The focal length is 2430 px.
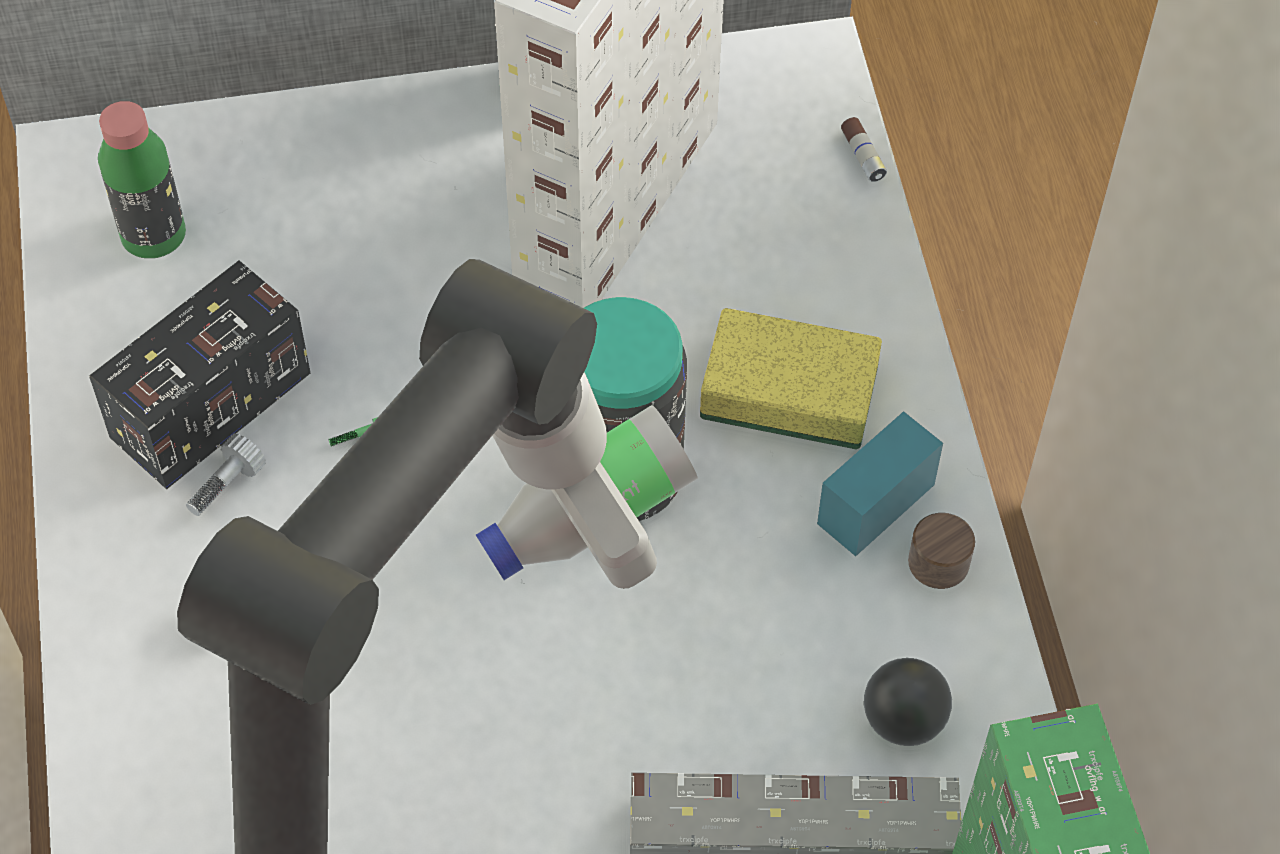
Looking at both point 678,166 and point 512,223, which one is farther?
point 678,166

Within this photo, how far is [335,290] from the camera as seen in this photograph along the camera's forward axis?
1661 millimetres

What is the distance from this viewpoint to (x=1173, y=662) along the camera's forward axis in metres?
2.064

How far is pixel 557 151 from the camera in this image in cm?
149.6

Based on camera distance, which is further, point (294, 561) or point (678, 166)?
point (678, 166)

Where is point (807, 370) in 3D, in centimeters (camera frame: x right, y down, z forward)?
(11.0, -3.7, 158.7)

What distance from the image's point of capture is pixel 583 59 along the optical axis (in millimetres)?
1424

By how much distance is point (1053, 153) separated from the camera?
275.5 centimetres

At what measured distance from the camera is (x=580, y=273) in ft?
5.224

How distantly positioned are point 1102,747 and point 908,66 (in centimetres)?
169.9

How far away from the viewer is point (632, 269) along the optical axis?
5.485ft

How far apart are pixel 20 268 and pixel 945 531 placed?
4.758 feet

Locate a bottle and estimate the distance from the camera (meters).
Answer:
(139,183), 1.605 meters

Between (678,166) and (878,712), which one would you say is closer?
(878,712)

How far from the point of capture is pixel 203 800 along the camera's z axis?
57.42 inches

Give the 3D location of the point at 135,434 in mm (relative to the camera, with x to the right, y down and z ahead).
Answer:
(-320, 5, 1542)

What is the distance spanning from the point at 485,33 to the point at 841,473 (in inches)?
19.24

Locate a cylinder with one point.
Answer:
(941,550)

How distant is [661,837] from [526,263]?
1.359 ft
